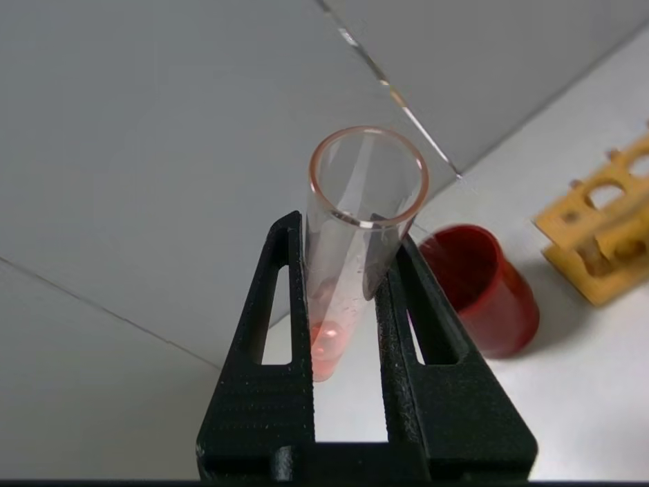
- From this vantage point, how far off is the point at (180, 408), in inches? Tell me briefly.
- From the lens, the point at (180, 408) is about 26 inches away.
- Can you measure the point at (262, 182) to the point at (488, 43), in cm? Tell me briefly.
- The point at (262, 182) and the point at (488, 43) are 25 centimetres apart.
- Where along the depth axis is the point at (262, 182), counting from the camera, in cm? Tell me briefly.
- Relative to the camera, the point at (262, 182) sits at a depth of 46 centimetres.
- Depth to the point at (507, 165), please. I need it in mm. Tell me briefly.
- From the lens, the point at (507, 165) is about 478 millimetres away.
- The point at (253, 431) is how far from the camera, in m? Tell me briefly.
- The z-distance from the camera to the point at (253, 431) is 0.07 metres.
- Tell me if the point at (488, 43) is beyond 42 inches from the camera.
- No
